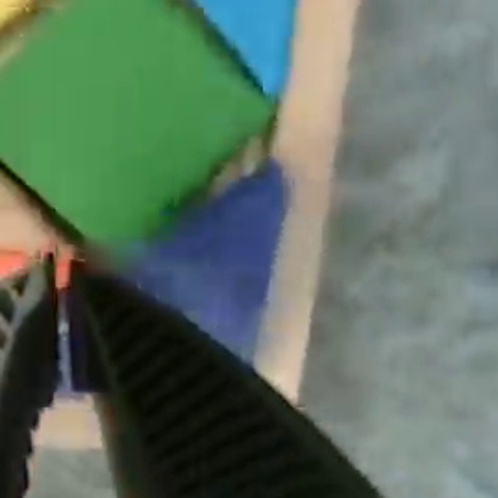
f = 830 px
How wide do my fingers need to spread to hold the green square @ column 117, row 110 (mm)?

36

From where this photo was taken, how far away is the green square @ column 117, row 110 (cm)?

12.7

